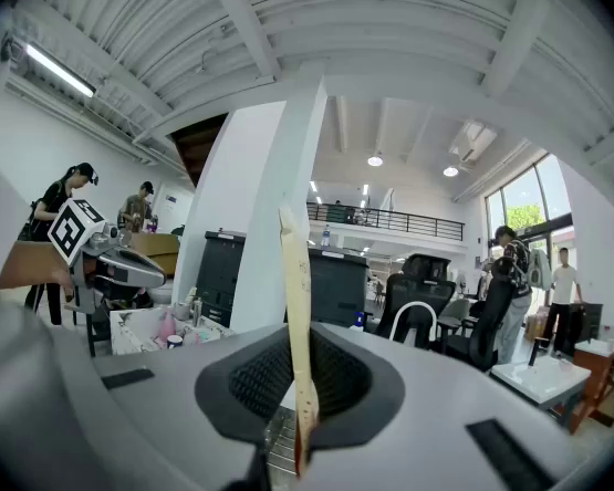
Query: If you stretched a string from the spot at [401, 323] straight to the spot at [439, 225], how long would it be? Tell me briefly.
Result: Roughly 6.06 meters.
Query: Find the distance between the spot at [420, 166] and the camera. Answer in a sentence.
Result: I'd estimate 4.89 meters.
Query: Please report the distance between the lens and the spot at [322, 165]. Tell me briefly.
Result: Roughly 6.27 meters.
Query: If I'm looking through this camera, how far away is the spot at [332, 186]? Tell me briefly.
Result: About 6.70 meters from the camera.
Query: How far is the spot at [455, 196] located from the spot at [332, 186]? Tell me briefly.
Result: Close to 4.92 meters.
